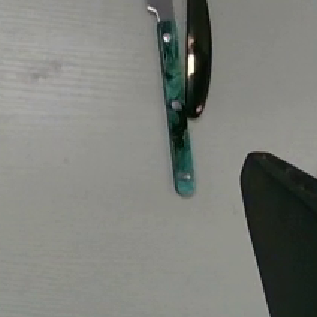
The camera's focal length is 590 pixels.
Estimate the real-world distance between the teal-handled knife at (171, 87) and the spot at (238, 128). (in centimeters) 5.1cm
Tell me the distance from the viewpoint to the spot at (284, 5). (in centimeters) 39.4cm
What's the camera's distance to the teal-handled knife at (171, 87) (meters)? 0.376m
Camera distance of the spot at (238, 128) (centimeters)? 38.5cm
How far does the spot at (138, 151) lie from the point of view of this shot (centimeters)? 37.6cm
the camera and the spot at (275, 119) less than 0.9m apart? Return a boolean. true
